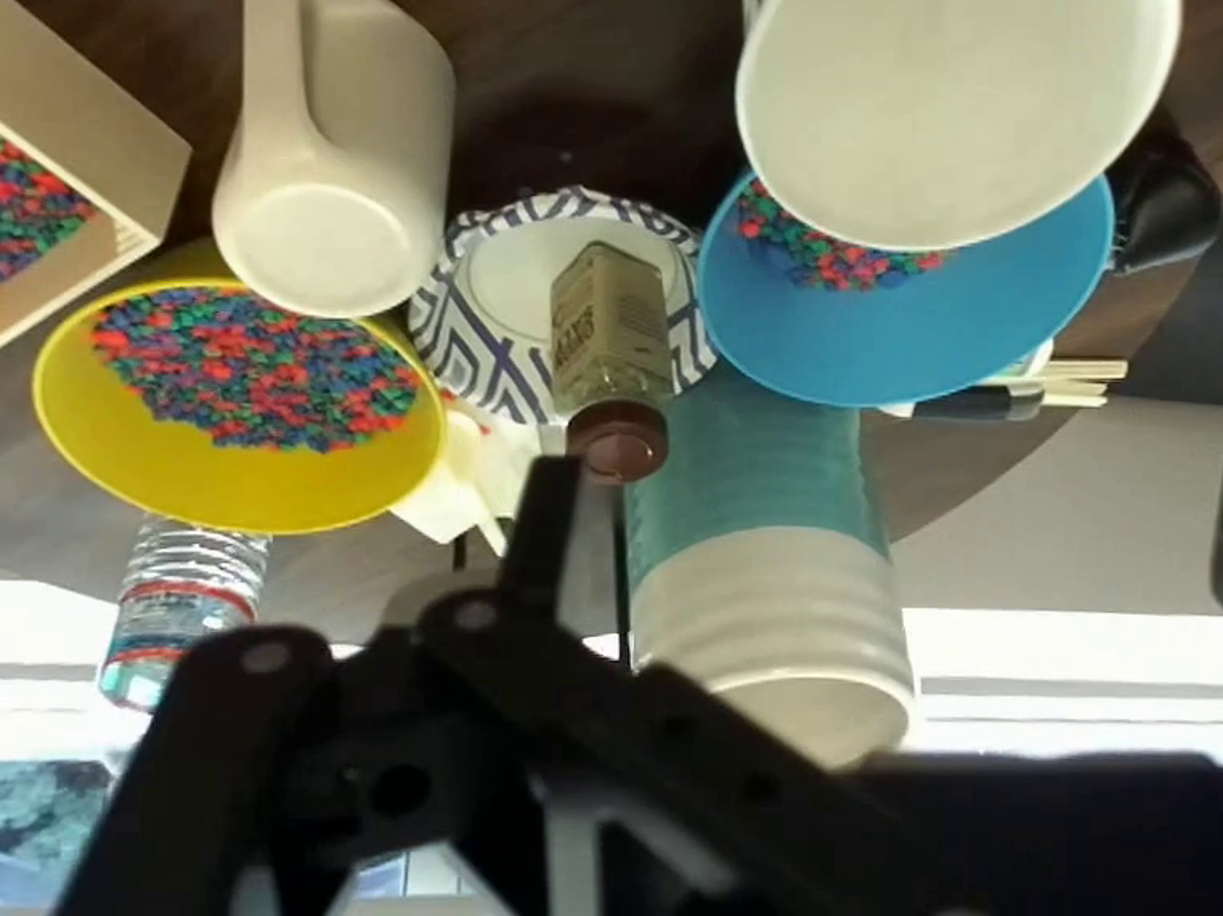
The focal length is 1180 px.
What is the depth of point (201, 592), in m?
0.565
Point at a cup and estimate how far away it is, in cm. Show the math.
Location: (755, 544)
Opposite edges: (631, 592), (886, 547)
Size in the image = sqrt((886 - 631)^2 + (592 - 547)^2) = 259 px
Physical size ≈ 11.7 cm
Depth = focal length * physical size / size in the image = 1180 * 11.7 / 259 = 53.3 cm
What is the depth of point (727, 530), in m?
0.519
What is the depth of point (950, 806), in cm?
9.1
